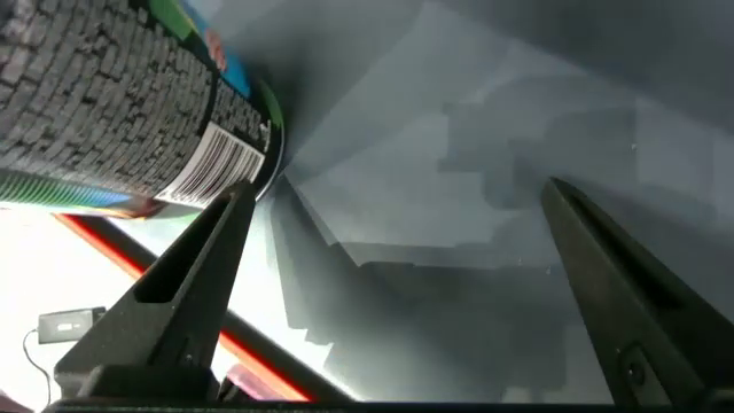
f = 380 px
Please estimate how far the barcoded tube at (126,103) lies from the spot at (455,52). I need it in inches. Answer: It's about 4.1 inches.
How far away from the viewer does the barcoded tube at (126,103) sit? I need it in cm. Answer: I'd say 7.4 centimeters.
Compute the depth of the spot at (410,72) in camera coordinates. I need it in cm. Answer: It's roughly 13.2 centimeters from the lens.
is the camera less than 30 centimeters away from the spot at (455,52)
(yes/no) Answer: Yes
